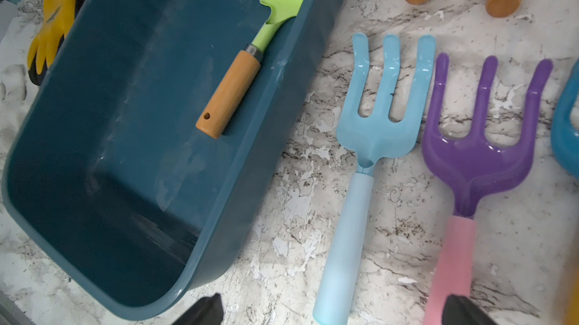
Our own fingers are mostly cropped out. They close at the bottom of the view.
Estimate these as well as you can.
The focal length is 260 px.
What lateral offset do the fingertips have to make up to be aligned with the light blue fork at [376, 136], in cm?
Right: 4 cm.
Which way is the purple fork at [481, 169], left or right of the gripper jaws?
Right.
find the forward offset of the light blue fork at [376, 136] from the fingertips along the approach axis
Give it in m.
0.13 m.
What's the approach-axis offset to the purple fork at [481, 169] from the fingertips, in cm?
10 cm.
